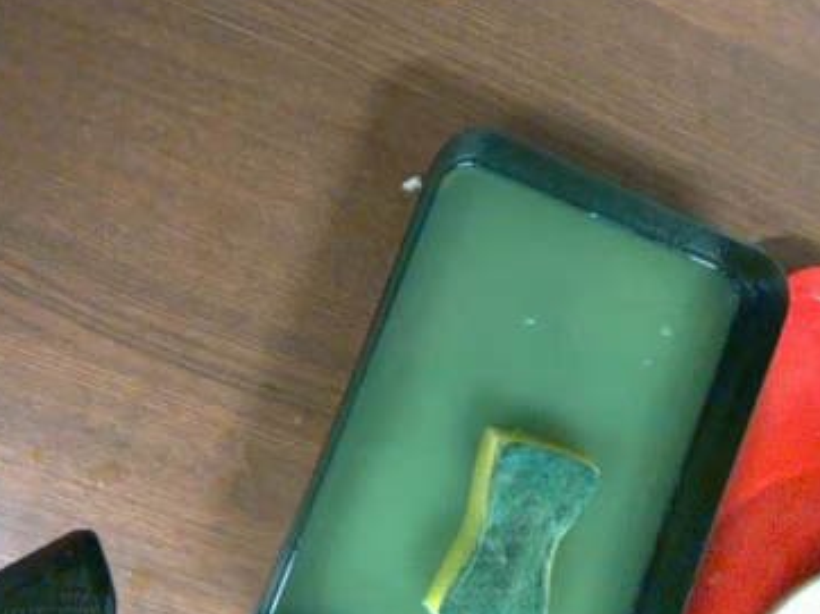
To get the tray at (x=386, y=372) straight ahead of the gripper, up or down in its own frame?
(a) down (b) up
(a) down
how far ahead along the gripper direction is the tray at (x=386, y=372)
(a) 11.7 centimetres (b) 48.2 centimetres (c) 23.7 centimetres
(c) 23.7 centimetres
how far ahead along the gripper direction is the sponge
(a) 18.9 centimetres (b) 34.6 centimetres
(a) 18.9 centimetres
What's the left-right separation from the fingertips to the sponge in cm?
1.6 centimetres to the right
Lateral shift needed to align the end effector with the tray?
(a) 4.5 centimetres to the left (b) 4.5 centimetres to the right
(a) 4.5 centimetres to the left
